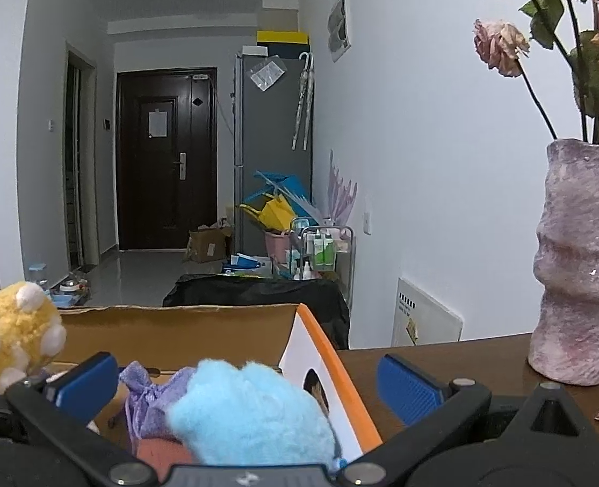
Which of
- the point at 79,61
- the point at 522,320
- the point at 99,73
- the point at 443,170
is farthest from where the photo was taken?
the point at 99,73

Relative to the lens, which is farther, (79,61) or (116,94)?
(116,94)

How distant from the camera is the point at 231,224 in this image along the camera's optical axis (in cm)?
428.6

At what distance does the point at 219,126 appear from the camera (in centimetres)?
440.2

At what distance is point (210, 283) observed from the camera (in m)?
1.08

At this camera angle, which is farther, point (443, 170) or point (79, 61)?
point (79, 61)

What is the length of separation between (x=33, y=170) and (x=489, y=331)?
284.1 centimetres

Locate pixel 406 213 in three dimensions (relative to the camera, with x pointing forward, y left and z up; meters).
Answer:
(1.342, -0.370, 0.105)

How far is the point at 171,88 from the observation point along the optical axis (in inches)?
165.69

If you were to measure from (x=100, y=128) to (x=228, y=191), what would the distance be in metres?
1.63

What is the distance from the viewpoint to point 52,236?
2.71 m

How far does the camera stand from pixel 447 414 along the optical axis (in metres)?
0.08

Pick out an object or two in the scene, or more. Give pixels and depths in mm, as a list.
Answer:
- orange-rimmed cardboard box (343, 382): 225 mm
- dark wooden table (496, 363): 392 mm

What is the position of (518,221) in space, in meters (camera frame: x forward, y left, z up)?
(0.762, -0.470, 0.050)

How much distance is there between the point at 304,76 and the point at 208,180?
2.13 meters

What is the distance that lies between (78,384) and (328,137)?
240.1 centimetres

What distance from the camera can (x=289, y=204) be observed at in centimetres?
250.6

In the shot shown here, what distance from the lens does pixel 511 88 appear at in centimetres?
74.1
